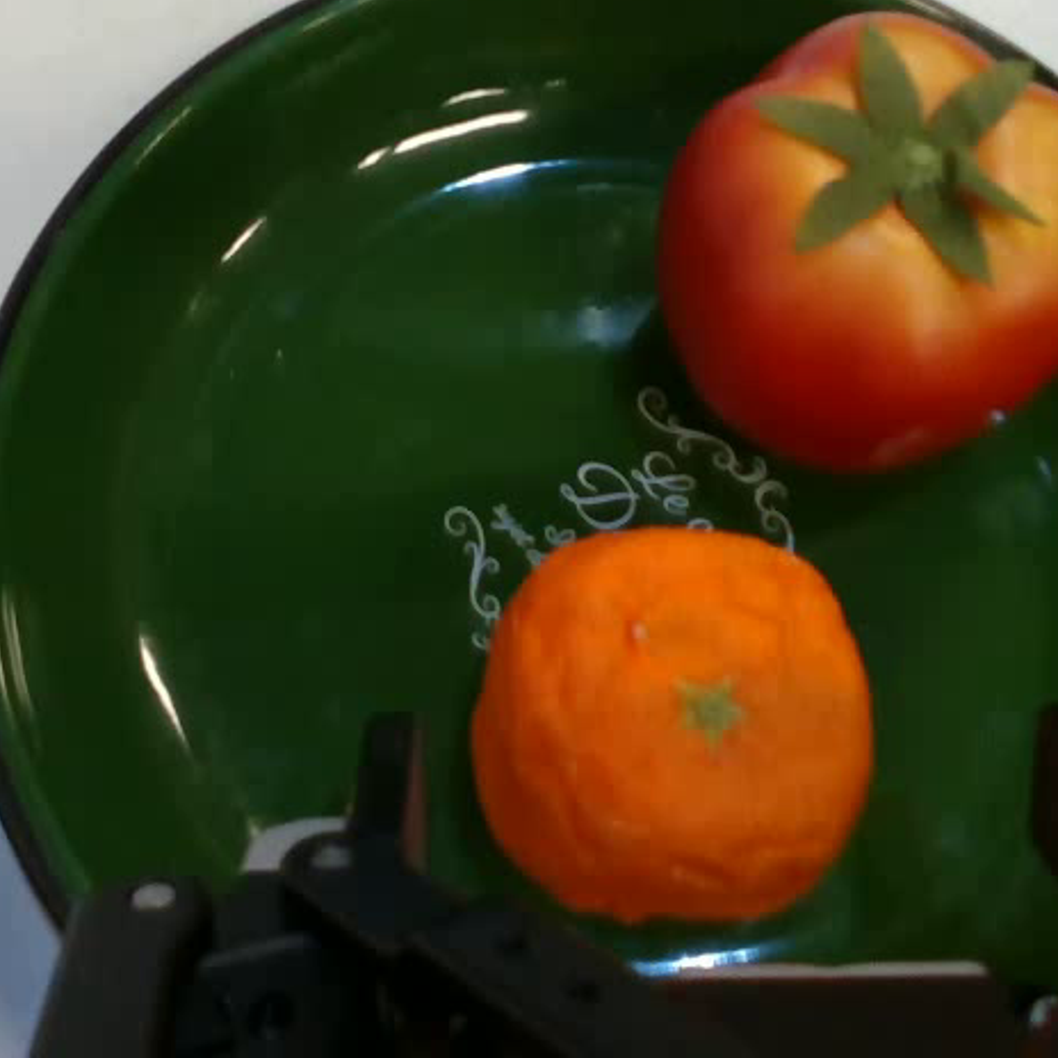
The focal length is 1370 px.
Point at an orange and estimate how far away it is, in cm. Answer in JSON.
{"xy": [671, 721], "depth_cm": 19.6}
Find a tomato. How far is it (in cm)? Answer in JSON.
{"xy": [885, 231], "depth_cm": 20.9}
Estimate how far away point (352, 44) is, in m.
0.264
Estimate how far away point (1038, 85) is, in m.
0.222
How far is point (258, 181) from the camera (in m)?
0.268
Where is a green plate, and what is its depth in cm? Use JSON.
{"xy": [263, 422], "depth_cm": 26.3}
